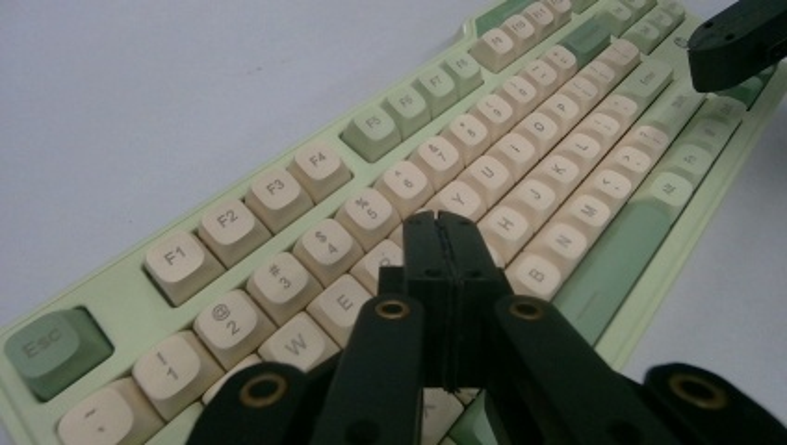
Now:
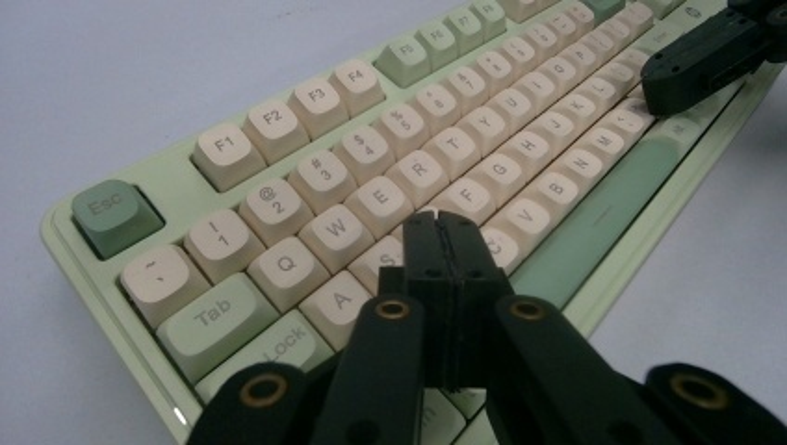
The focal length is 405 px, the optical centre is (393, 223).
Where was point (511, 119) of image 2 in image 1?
[486, 194]
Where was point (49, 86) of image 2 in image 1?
[8, 171]
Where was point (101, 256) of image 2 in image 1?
[41, 398]
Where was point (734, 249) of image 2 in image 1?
[734, 313]
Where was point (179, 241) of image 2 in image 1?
[127, 372]
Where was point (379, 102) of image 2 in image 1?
[346, 182]
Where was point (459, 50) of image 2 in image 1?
[431, 112]
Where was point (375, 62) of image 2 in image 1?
[342, 134]
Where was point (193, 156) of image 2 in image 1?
[145, 266]
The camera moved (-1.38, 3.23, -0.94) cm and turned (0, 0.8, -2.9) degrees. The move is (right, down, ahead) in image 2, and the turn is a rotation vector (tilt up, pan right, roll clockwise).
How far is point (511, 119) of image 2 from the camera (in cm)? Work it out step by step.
Same point in image 1: (486, 194)
Lens distortion: small
With the camera's turn undone = (486, 194) rotated by (0, -0.8, 2.9) degrees = (481, 199)
Shift in y = 199 - 119 = 80 px
Pixels from centre = 199 - 223 = -24 px
Depth = (focal length × move down - pixels from centre × move ahead) / shift = (405 × 3.23 - (-24) × (-0.94)) / 80 = (1308.15 - 22.56) / 80 = 1285.59 / 80 = 16.1 cm
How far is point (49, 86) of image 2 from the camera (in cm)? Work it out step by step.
Same point in image 1: (8, 171)
Lens distortion: small
With the camera's turn undone = (8, 171) rotated by (0, -0.8, 2.9) degrees = (0, 150)
Shift in y = 150 - 86 = 64 px
Pixels from centre = 150 - 223 = -73 px
Depth = (focal length × move down - pixels from centre × move ahead) / shift = (405 × 3.23 - (-73) × (-0.94)) / 64 = (1308.15 - 68.62) / 64 = 1239.53 / 64 = 19.4 cm
